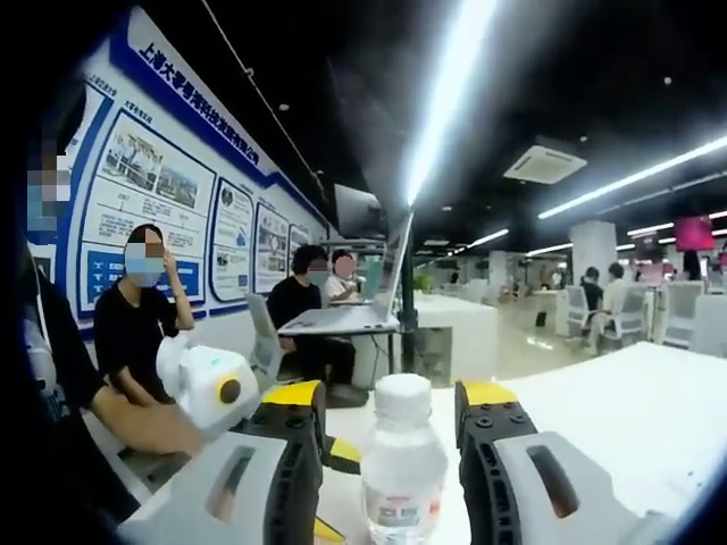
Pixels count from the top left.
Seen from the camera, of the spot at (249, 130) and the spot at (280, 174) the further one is the spot at (280, 174).
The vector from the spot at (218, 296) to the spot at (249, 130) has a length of 1.70 metres.
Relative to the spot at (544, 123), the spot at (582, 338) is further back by 0.58 metres.
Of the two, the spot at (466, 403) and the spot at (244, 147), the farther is the spot at (244, 147).
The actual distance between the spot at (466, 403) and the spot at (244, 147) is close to 2.72 metres.
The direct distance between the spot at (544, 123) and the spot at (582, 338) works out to 2.81 metres.
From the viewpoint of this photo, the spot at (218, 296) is 1.69 metres away.
